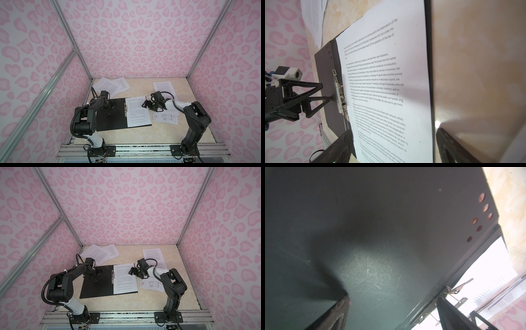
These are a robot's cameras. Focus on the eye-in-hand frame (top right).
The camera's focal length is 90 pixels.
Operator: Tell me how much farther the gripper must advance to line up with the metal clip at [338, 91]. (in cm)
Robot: 12.5 centimeters.
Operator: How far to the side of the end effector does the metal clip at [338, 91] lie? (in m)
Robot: Left 0.132 meters.
